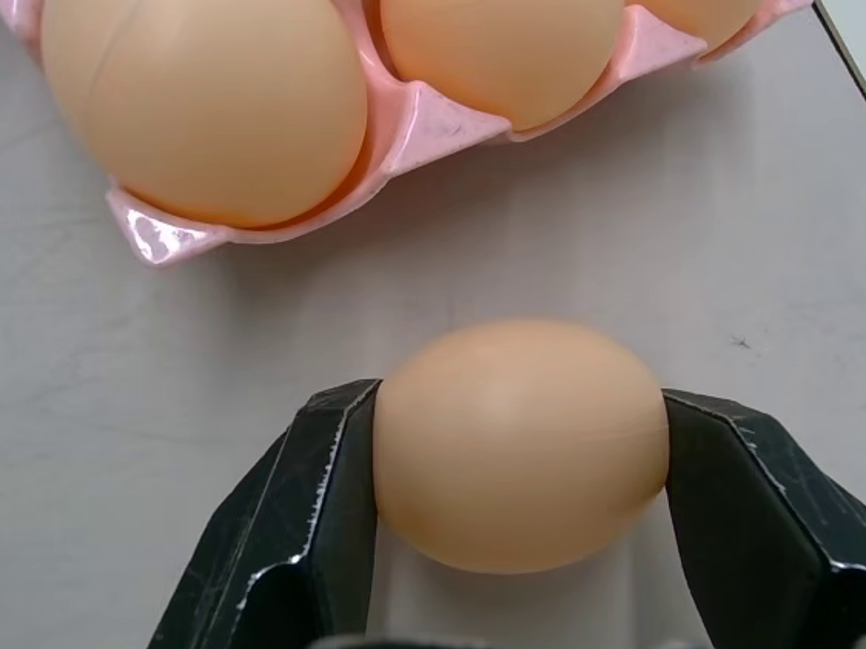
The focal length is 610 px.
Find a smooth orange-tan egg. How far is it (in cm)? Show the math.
Pixel: (520, 60)
Endpoints: (396, 65), (606, 65)
Size in the image = 606 - 396 = 210 px
Physical size: about 3.4 cm
Depth = focal length * physical size / size in the image = 610 * 3.4 / 210 = 9.9 cm
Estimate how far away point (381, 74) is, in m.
0.096
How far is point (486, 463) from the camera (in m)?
0.080
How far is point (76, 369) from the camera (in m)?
0.101
